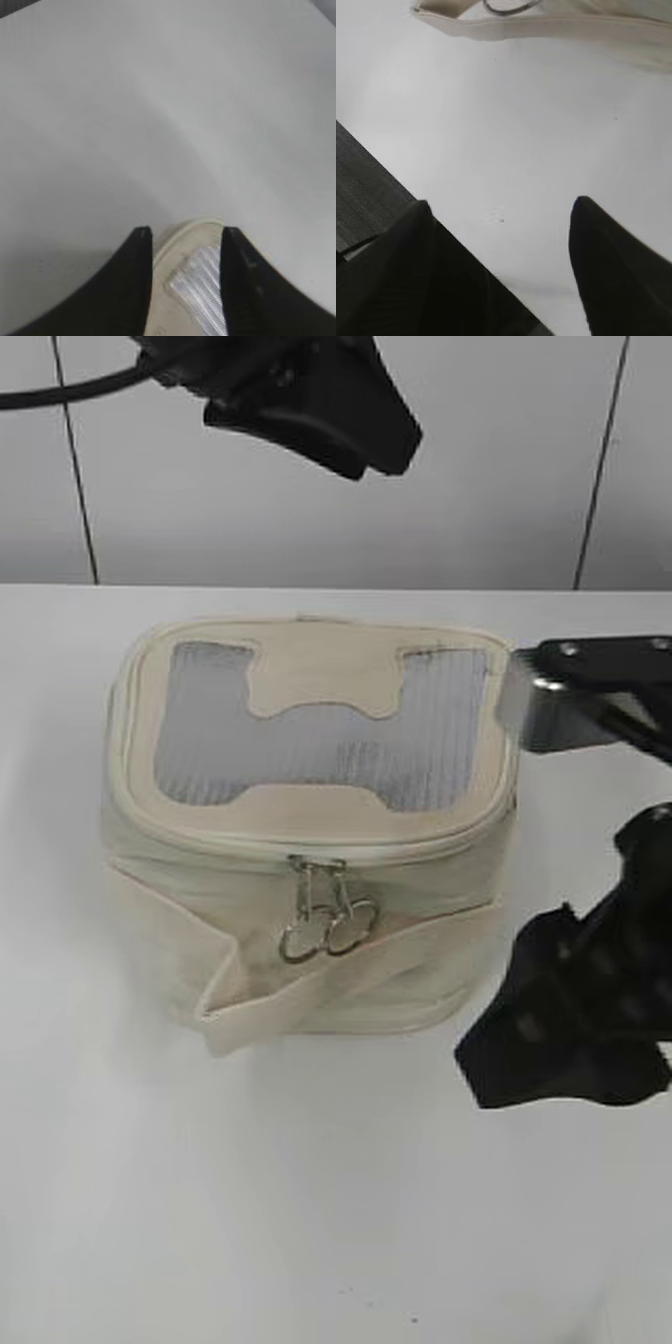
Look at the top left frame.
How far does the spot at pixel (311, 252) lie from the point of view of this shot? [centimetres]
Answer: 41
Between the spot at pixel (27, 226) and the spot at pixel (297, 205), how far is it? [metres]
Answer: 0.31
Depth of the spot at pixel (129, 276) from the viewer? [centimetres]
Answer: 9
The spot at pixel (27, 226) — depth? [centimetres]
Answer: 31
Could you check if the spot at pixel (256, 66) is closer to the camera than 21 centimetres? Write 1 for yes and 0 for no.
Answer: 0
